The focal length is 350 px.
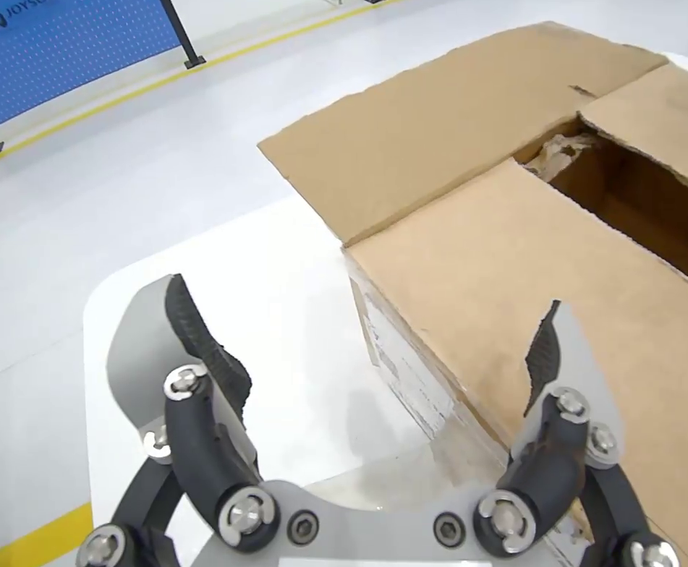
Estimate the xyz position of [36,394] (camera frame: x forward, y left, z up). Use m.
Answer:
(1.139, 1.003, -0.361)

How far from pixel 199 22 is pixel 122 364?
2869 millimetres

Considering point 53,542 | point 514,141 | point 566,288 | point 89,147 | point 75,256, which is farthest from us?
point 89,147

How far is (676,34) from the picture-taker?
173.7 cm

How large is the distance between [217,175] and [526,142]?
162.0 centimetres

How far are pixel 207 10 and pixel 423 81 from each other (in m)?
2.670

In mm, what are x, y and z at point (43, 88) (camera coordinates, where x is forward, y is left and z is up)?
(2119, 1843, 1191)

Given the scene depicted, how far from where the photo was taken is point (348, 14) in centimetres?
244.3

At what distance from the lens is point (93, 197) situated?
1.692 meters

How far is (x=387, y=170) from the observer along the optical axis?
20.3 centimetres

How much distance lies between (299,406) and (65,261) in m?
1.630

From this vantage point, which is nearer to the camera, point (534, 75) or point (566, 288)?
point (566, 288)

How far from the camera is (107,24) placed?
6.697ft

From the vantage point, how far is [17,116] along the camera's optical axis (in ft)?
7.138

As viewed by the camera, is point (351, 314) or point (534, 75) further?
point (351, 314)

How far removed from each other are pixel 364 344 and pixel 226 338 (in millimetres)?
138

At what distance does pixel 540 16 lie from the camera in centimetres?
202.9

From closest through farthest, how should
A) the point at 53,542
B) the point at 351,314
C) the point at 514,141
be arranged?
the point at 514,141, the point at 351,314, the point at 53,542

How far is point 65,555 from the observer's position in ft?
2.793

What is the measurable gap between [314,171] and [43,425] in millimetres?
1350

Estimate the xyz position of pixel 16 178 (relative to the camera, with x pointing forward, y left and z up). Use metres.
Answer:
(1.940, 1.818, 0.583)

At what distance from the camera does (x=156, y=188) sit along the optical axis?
1.638 metres

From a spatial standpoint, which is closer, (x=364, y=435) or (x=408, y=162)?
(x=408, y=162)
